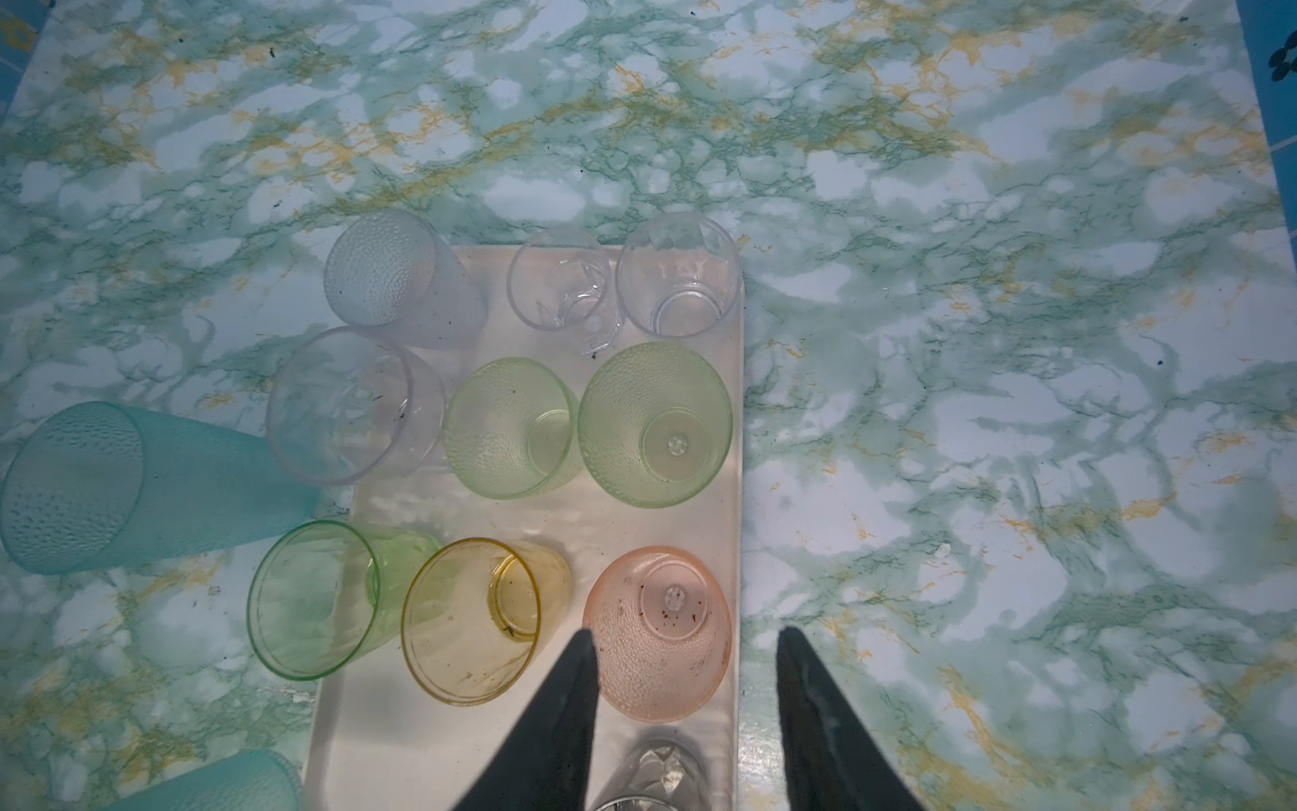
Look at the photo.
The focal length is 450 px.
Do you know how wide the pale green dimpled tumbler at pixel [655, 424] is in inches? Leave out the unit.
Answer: 3.0
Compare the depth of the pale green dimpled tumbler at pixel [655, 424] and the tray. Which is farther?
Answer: tray
